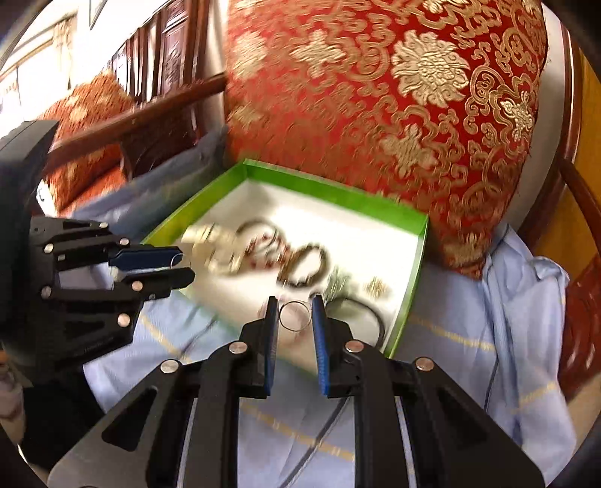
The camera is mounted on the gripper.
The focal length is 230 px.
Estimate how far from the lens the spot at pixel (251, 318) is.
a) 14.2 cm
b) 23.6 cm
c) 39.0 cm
b) 23.6 cm
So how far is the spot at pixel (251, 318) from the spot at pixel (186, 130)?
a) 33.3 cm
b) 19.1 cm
a) 33.3 cm
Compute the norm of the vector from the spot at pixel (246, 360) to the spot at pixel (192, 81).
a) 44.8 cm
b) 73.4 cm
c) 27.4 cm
b) 73.4 cm
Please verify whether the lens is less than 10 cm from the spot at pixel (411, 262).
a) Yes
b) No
b) No
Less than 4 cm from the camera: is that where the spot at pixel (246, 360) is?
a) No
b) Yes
a) No
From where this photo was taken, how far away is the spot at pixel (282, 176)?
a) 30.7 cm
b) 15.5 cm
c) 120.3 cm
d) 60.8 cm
a) 30.7 cm
